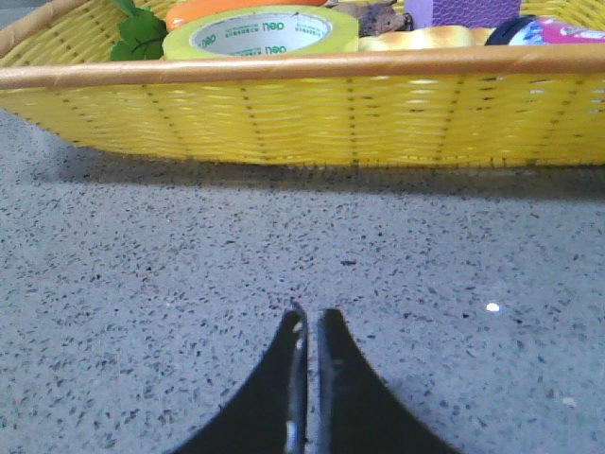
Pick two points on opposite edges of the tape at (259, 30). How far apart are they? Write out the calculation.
Actual size: about 11.0 cm
Edges: (167, 35), (359, 26)
Size in pixels = sqrt((359 - 167)^2 + (35 - 26)^2) = 192 px
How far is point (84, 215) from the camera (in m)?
0.236
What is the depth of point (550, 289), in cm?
17.6
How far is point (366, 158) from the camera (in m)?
0.233
